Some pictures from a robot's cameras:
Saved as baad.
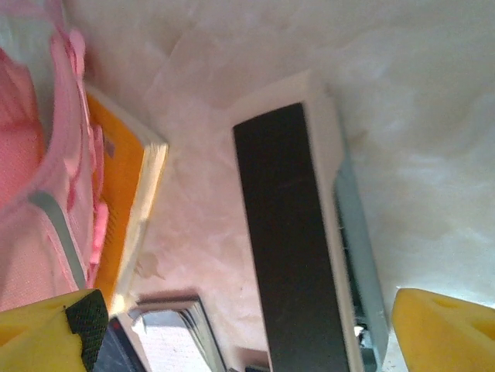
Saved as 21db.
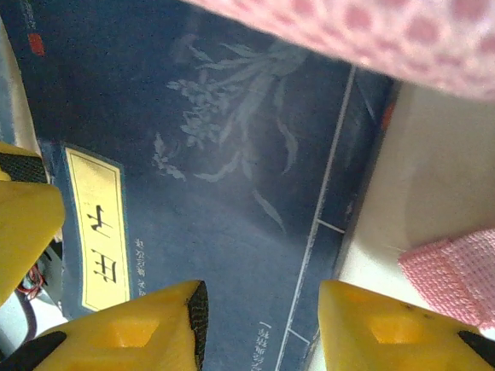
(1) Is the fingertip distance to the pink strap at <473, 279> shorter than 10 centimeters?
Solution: Yep.
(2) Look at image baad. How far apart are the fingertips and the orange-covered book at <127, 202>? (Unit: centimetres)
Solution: 18.5 centimeters.
